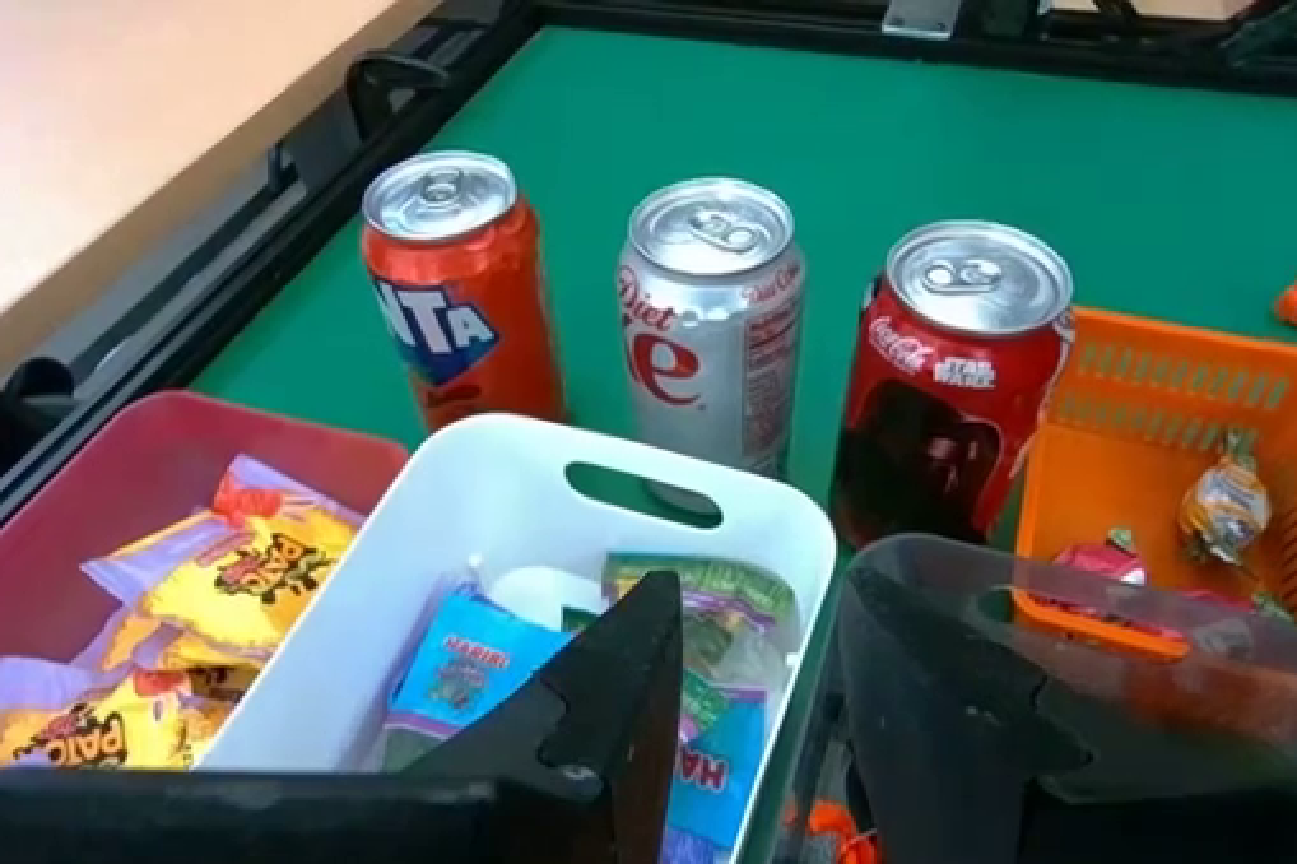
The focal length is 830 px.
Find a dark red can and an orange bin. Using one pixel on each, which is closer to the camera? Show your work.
Dark red can: pixel (967, 335), depth ≈ 23.6 cm
Orange bin: pixel (1165, 383), depth ≈ 33.7 cm
Depths: 23.6 < 33.7
Answer: dark red can
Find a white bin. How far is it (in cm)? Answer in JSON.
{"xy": [485, 508], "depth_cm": 29.6}
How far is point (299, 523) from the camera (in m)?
0.316
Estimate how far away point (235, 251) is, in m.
0.479
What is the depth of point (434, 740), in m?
0.246
